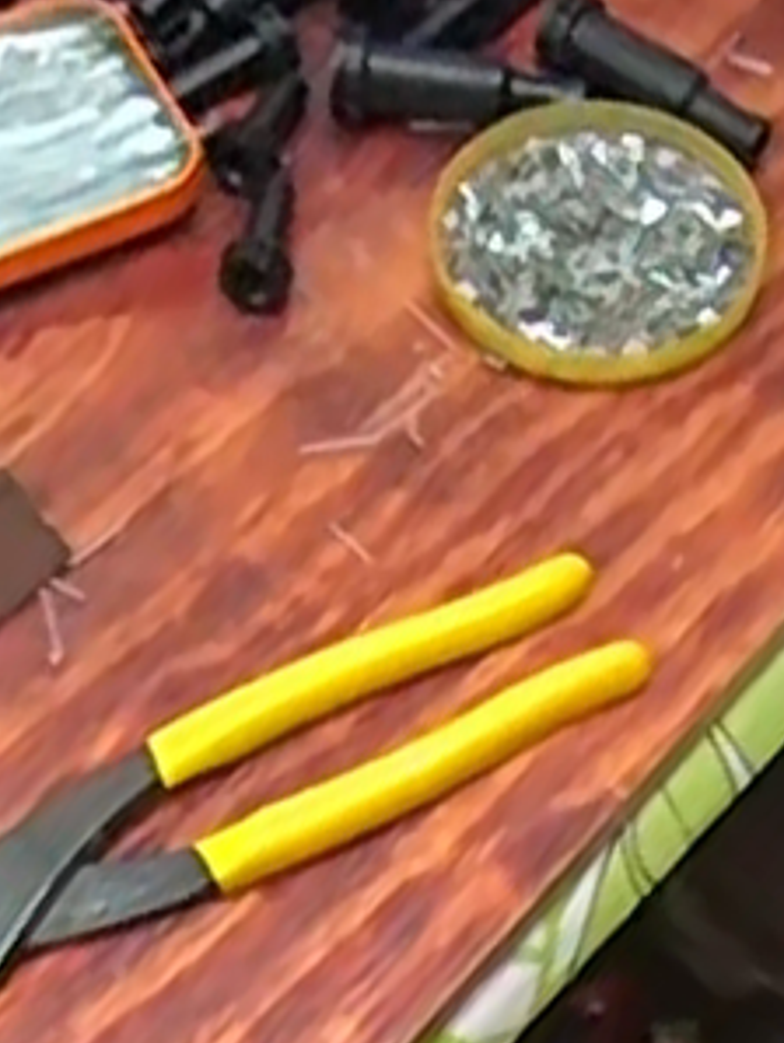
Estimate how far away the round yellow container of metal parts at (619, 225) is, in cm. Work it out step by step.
Opposite edges: (429, 242), (768, 242)
Real size ≈ 8.6 cm
Size in the image = 768 - 429 = 339 px
Focal length ≈ 2020 px
Depth = focal length · real size / size in the image = 2020 · 8.6 / 339 = 51.2 cm
